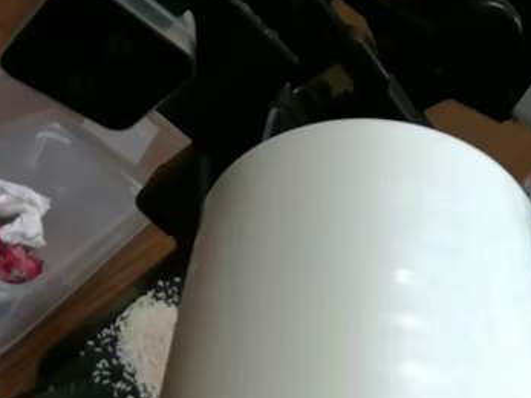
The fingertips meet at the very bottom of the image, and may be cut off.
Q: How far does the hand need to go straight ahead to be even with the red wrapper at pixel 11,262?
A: around 11.5in
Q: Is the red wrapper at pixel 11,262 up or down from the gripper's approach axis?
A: down
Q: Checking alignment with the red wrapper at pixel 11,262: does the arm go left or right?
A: left
